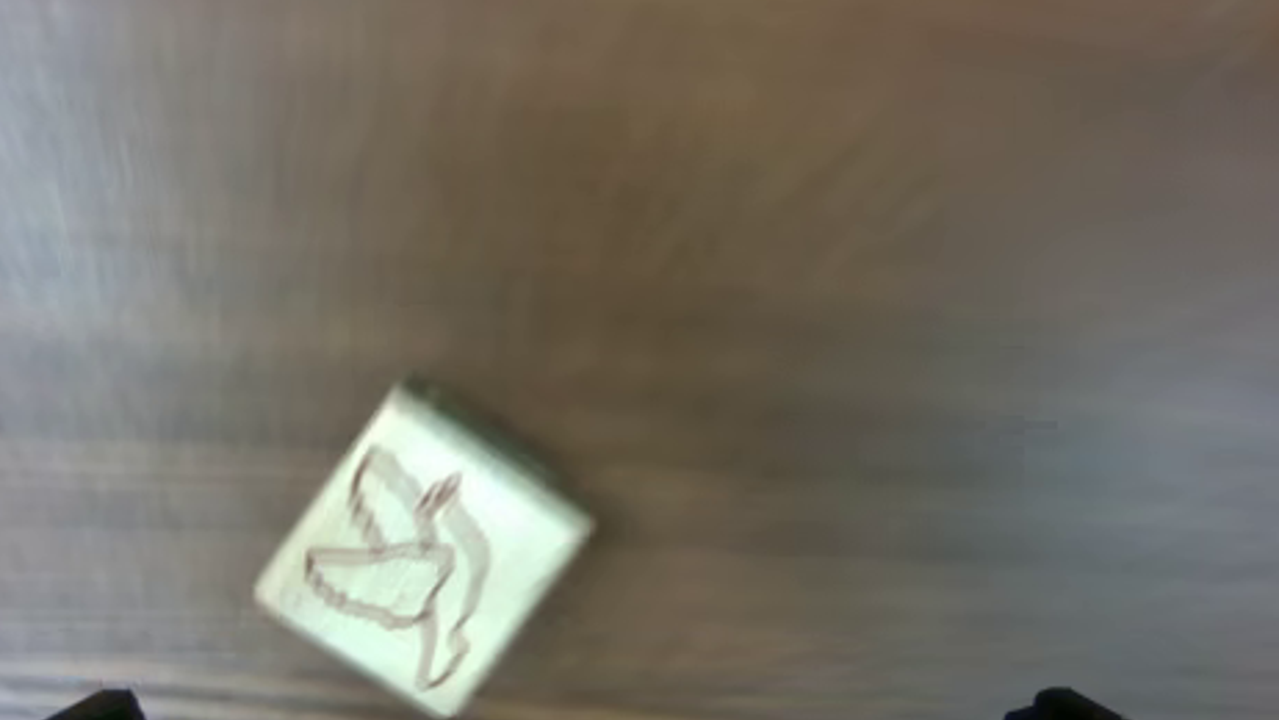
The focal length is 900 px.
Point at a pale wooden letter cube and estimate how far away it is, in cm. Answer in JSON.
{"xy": [419, 560], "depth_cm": 10.2}
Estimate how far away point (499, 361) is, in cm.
13.0
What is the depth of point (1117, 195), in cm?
13.8
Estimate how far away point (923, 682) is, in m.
0.14
